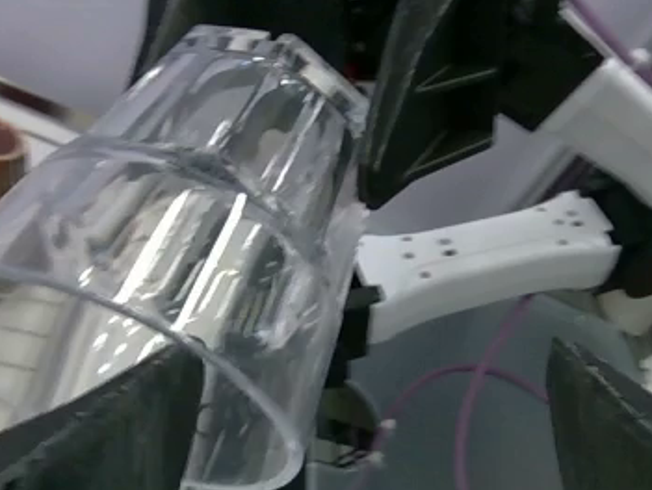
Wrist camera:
The image puts the surface at (480, 351) at a depth of seventy-six centimetres.
The range from the camera to the surface at (463, 442) is sixty-four centimetres.
The surface at (587, 221) has a depth from the camera of fifty-three centimetres.
